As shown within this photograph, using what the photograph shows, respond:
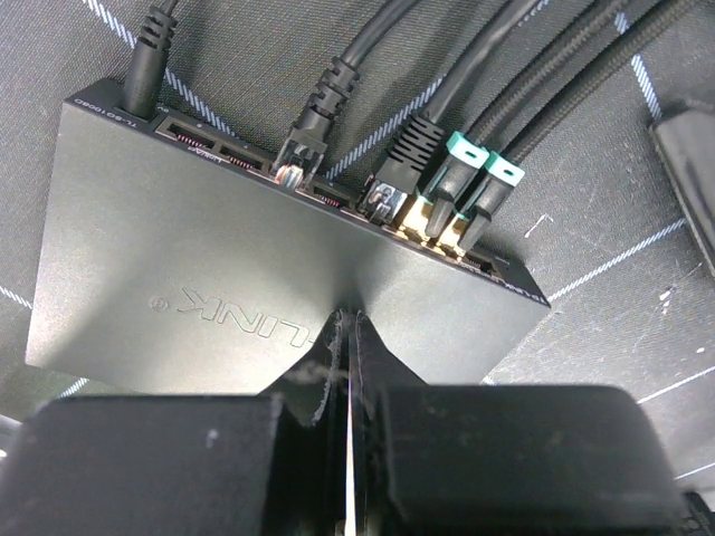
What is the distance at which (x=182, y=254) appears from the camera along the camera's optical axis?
130 millimetres

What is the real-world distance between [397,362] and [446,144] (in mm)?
73

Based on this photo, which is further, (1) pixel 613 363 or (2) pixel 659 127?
(1) pixel 613 363

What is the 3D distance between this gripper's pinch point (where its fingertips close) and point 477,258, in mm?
50

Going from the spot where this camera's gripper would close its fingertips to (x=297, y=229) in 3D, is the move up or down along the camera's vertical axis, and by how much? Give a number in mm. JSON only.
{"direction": "up", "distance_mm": 30}

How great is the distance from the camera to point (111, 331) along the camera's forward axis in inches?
5.65

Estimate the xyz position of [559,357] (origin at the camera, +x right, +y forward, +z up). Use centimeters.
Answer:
(9.5, 20.7, -4.2)

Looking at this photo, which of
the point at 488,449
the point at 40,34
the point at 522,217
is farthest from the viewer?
the point at 522,217

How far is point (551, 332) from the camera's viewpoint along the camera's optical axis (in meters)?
0.196

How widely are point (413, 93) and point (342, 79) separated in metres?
0.025

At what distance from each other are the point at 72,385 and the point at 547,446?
219 mm

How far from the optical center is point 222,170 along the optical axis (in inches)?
4.62

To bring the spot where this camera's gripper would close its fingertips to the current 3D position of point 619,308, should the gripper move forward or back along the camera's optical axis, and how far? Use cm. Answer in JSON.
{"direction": "forward", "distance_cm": 4.2}

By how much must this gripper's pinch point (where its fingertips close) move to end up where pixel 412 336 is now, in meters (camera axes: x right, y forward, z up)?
(0.023, 0.006, -0.005)

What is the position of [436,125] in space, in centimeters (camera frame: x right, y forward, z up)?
(2.3, 12.8, 4.2)

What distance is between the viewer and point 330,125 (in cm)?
12.5

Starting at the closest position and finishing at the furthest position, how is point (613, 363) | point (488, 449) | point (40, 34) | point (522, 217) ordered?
point (488, 449)
point (40, 34)
point (522, 217)
point (613, 363)

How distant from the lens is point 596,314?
7.56 inches

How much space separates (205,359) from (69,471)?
131 millimetres

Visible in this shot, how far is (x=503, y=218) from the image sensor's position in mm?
160

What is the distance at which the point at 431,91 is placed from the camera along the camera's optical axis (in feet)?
0.426

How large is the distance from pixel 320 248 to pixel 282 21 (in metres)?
0.064

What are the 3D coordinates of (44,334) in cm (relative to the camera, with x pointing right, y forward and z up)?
(-10.3, 14.2, -2.1)

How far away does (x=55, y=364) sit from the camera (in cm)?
14.9

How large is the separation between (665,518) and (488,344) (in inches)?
5.29

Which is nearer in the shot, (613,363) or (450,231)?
(450,231)

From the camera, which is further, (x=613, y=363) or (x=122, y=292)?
(x=613, y=363)
